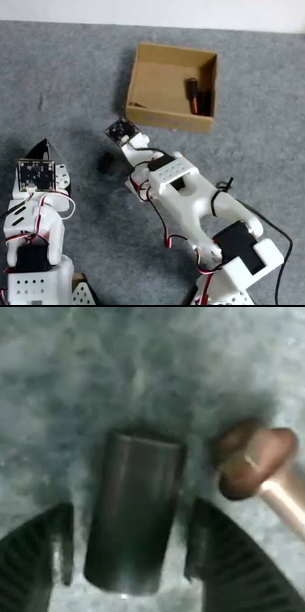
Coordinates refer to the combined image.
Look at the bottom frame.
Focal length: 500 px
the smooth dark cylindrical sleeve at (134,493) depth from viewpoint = 0.12 m
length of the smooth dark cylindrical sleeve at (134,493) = 0.04 m
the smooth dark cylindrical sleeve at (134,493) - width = 0.02 m
